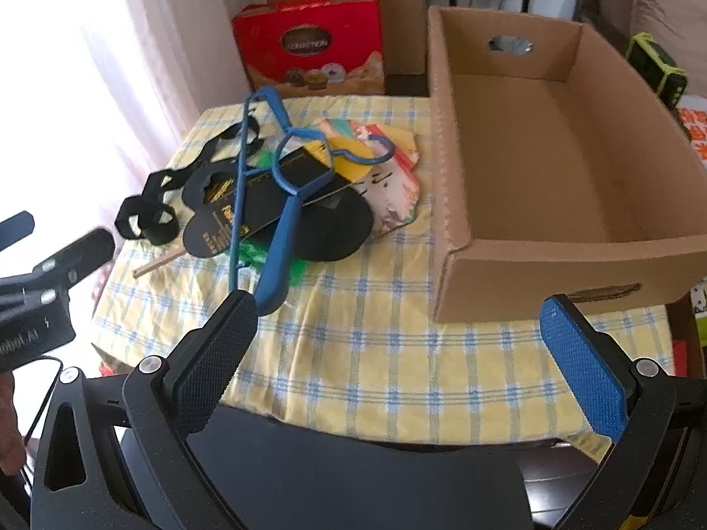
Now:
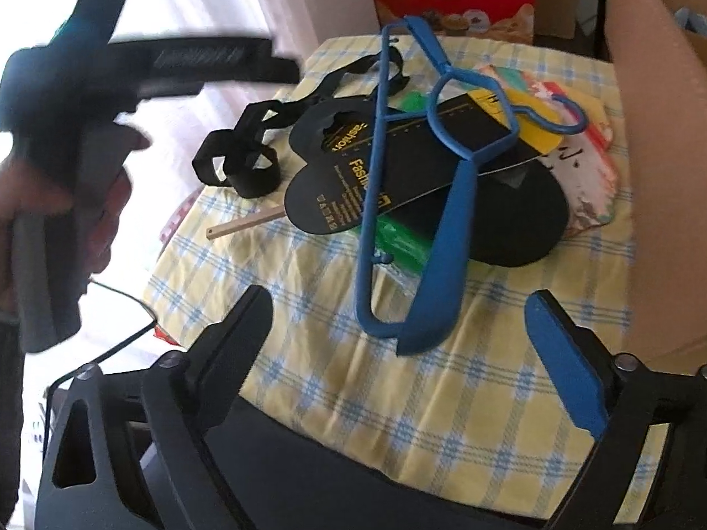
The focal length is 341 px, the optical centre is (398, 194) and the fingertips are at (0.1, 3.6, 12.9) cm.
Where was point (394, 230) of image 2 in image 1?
[254, 250]
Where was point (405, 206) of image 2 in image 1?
[258, 232]
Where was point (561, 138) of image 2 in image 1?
[370, 168]
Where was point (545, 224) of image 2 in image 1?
[354, 230]
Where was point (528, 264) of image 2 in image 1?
[343, 258]
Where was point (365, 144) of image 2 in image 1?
[232, 194]
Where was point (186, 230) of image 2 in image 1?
[116, 277]
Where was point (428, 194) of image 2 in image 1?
[272, 222]
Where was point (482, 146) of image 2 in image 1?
[305, 183]
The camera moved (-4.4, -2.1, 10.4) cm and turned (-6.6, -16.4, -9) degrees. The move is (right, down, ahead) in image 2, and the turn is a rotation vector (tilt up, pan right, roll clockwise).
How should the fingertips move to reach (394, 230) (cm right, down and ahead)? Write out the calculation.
Same point in image 1: (254, 250)
Lens distortion: too large to triangulate
Estimated depth ~ 20.9 cm
Right of the camera = (x - centre x) * depth / focal length = (394 - 398) * 20.9 / 341 = -0.2 cm
Down from the camera = (y - centre y) * depth / focal length = (230 - 194) * 20.9 / 341 = 2.2 cm
From the fingertips = (right, down, depth) - fingertips = (-0.2, 2.2, 20.9) - (0.1, 3.6, 12.9) = (-0.3, -1.4, 8.0) cm
If I closed now, would that point be between the fingertips? no
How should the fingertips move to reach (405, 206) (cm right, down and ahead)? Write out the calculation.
Same point in image 1: (258, 232)
Lens distortion: too large to triangulate
Estimated depth ~ 21.0 cm
Right of the camera = (x - centre x) * depth / focal length = (405 - 398) * 21.0 / 341 = 0.4 cm
Down from the camera = (y - centre y) * depth / focal length = (206 - 194) * 21.0 / 341 = 0.7 cm
From the fingertips = (right, down, depth) - fingertips = (0.4, 0.7, 21.0) - (0.1, 3.6, 12.9) = (0.3, -2.9, 8.1) cm
If I closed now, would that point be between the fingertips? no
